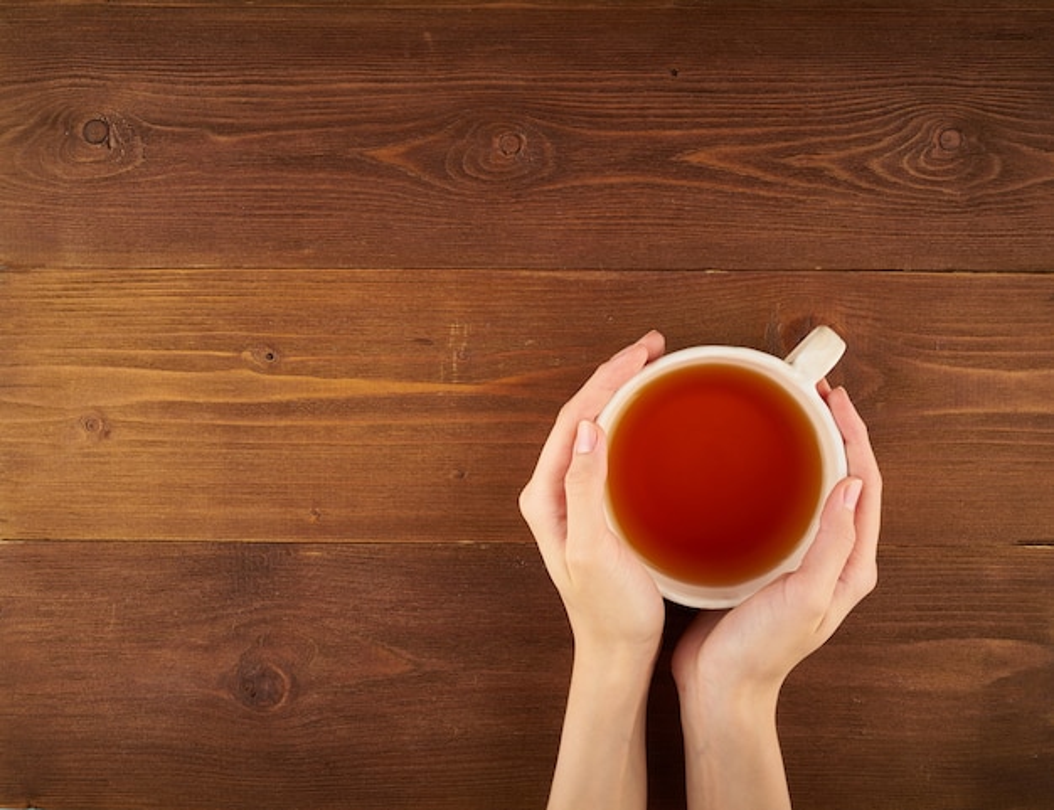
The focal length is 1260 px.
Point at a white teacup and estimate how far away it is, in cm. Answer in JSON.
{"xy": [817, 431], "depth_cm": 51.6}
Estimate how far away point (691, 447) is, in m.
0.55
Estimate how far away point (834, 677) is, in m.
0.58
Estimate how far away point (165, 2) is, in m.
0.58
